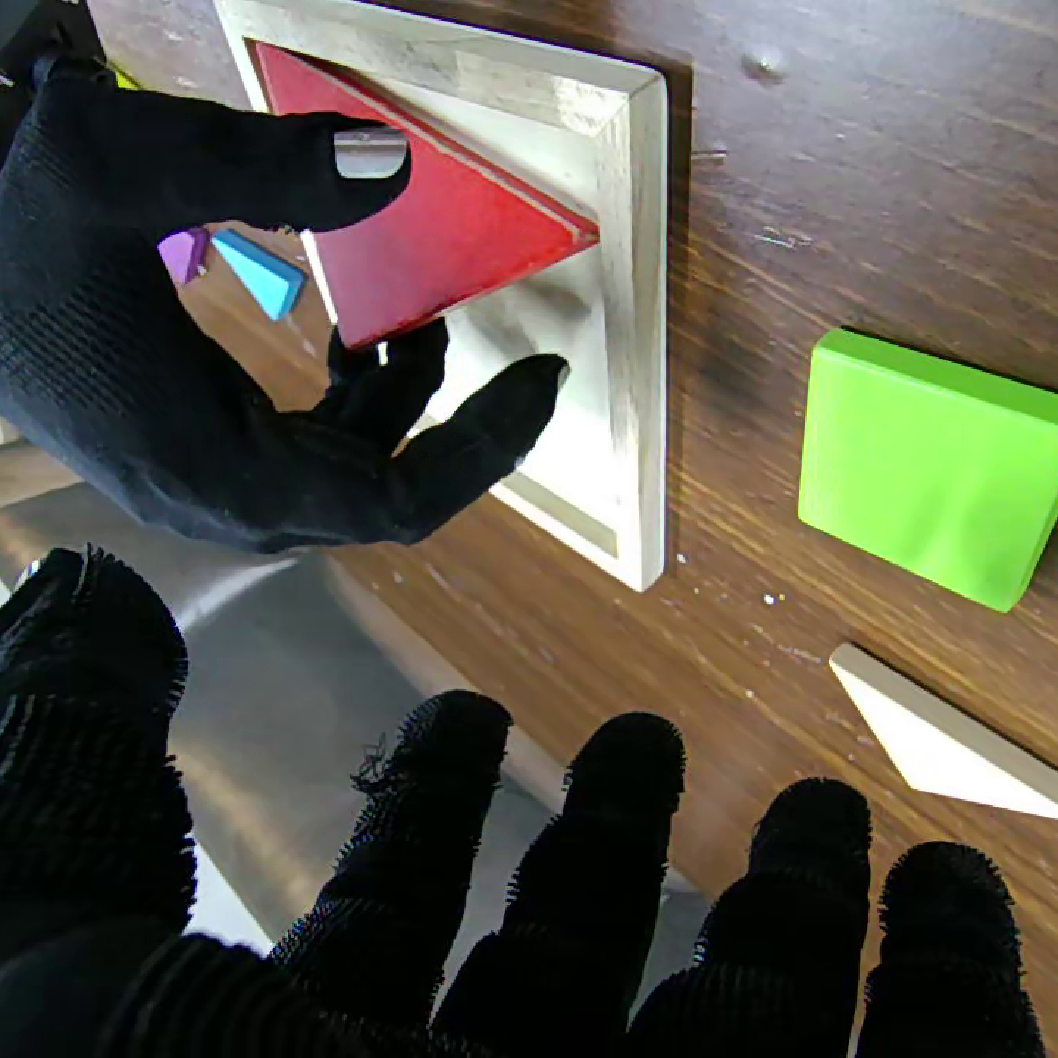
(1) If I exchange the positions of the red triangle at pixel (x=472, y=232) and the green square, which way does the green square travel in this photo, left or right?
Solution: left
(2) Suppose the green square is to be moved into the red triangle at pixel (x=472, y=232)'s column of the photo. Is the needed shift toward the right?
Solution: no
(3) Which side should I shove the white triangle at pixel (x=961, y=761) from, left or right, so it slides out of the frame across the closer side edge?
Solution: left
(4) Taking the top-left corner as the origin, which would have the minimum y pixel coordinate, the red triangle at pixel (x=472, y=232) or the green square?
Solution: the red triangle
